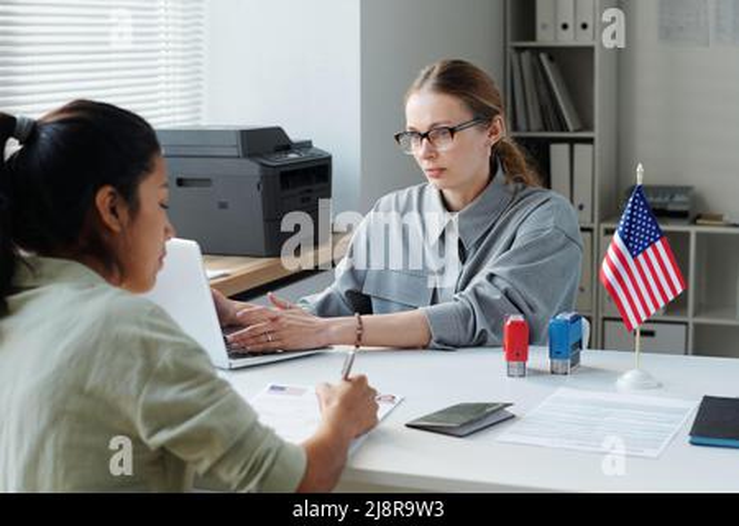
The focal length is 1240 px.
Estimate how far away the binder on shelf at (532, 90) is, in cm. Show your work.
Edge pixels: (526, 50), (535, 131)
Real span: about 32.6 cm
Span in pixels = sqrt((535 - 526)^2 + (131 - 50)^2) = 81 px
Depth = focal length * real span / span in pixels = 1240 * 32.6 / 81 = 499.1 cm
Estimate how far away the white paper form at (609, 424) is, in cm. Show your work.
Edge pixels: (500, 439), (696, 403)
Real span: about 32.6 cm
Span in pixels = sqrt((696 - 500)^2 + (439 - 403)^2) = 199 px
Depth = focal length * real span / span in pixels = 1240 * 32.6 / 199 = 203.1 cm
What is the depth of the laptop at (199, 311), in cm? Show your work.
Edge pixels: (169, 241), (306, 356)
Real span: about 34.3 cm
Span in pixels = sqrt((306 - 169)^2 + (356 - 241)^2) = 179 px
Depth = focal length * real span / span in pixels = 1240 * 34.3 / 179 = 237.6 cm
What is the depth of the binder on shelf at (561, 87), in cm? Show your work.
Edge pixels: (545, 52), (576, 131)
Real span: about 33.4 cm
Span in pixels = sqrt((576 - 545)^2 + (131 - 52)^2) = 85 px
Depth = focal length * real span / span in pixels = 1240 * 33.4 / 85 = 487.2 cm
